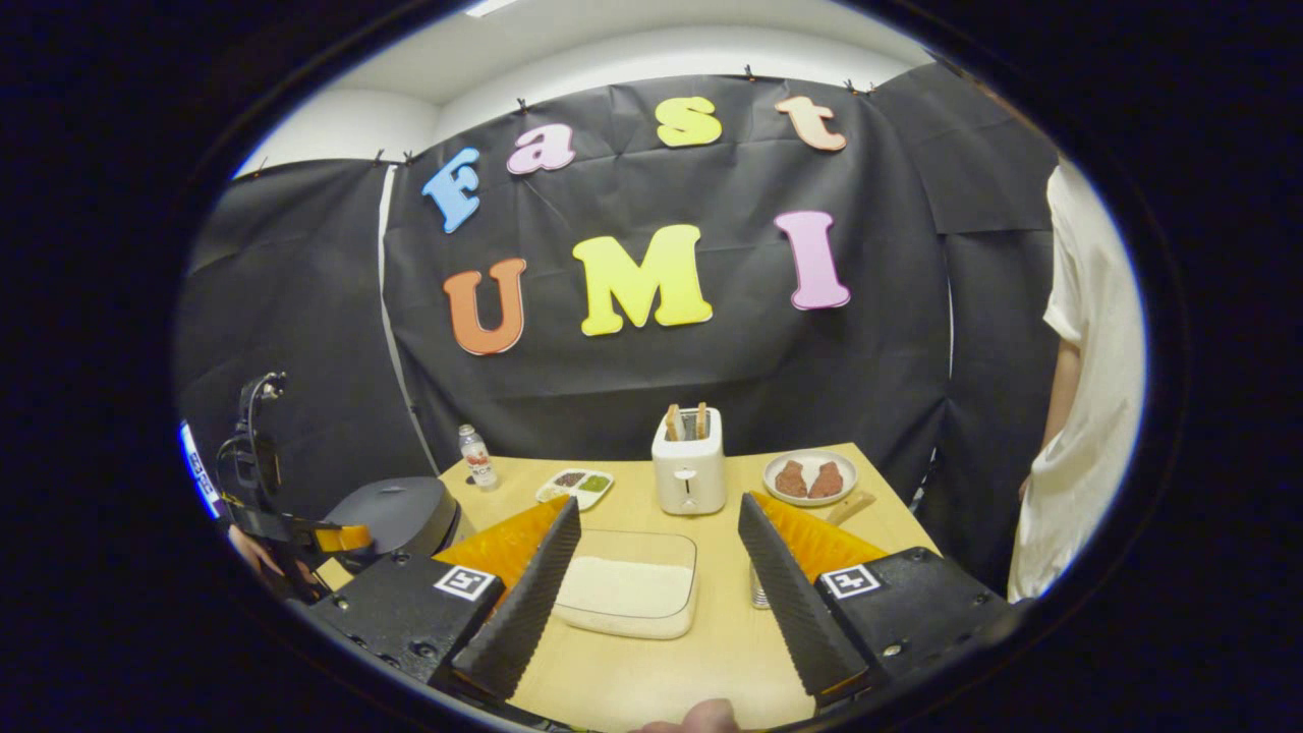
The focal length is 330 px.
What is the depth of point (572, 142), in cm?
75.8
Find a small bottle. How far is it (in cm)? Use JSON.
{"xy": [472, 444], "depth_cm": 65.6}
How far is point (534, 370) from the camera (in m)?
0.913
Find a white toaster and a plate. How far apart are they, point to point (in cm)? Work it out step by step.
White toaster: at (685, 459), depth ≈ 53.5 cm
Plate: at (811, 459), depth ≈ 65.6 cm
Difference in the image plane ≈ 30.7 cm
Depth difference = 65.6 - 53.5 = 12.1 cm
Total distance = √(difference in the image plane² + depth difference²) = √(30.7² + 12.1²) = 33.0 cm
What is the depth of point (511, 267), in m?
0.854
